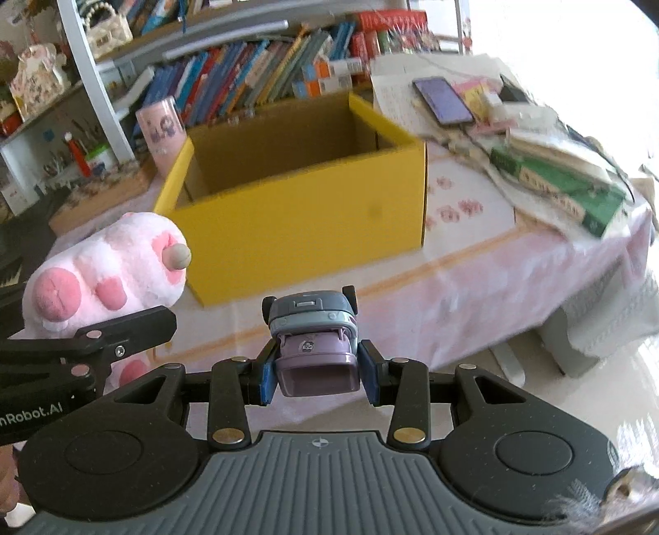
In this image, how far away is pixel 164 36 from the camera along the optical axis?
489 millimetres

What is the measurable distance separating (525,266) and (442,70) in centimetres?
50.1

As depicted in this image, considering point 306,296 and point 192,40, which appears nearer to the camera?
point 306,296

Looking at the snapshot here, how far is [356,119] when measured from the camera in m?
0.383

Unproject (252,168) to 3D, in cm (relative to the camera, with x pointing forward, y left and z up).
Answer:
(42.8, 9.5, 15.4)

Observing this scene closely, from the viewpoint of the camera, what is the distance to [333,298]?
0.121 m

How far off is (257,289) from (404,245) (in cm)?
15.6

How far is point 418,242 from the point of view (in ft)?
1.009

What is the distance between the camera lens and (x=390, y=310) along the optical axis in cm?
27.2

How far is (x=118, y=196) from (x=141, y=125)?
0.159 metres

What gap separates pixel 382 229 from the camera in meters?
0.284

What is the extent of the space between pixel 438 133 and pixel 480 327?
1.149 ft

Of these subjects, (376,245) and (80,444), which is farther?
(376,245)

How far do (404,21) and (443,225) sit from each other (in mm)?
716

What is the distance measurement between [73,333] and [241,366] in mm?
78

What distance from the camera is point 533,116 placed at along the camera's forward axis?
416mm

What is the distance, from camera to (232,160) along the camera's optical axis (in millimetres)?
412

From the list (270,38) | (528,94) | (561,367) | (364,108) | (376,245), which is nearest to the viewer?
(376,245)

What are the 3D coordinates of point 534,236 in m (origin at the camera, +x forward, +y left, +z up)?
(0.297, -0.257, 0.043)

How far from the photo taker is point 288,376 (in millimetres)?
111

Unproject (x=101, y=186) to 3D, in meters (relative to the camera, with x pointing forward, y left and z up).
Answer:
(0.552, 0.489, 0.196)

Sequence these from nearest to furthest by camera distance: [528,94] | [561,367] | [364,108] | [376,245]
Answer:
[376,245], [364,108], [528,94], [561,367]

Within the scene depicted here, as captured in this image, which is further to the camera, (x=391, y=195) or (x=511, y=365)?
(x=511, y=365)
